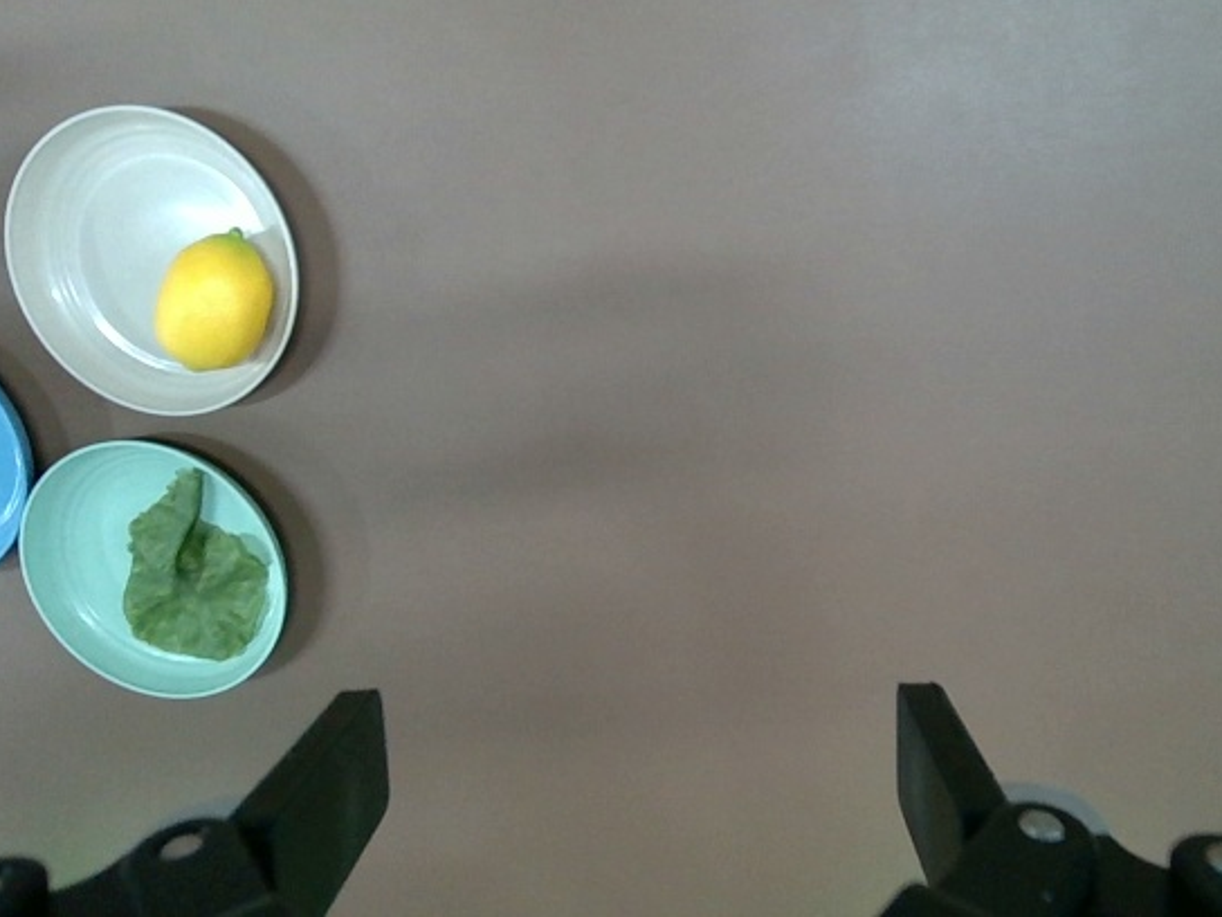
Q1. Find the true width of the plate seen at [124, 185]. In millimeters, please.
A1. 197 mm

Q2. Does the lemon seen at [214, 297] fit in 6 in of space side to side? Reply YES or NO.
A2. YES

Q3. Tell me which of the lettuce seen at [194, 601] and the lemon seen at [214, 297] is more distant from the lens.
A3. the lettuce

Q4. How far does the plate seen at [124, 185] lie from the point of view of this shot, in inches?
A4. 22.0 in

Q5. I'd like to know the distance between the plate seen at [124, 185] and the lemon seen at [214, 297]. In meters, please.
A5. 0.120 m

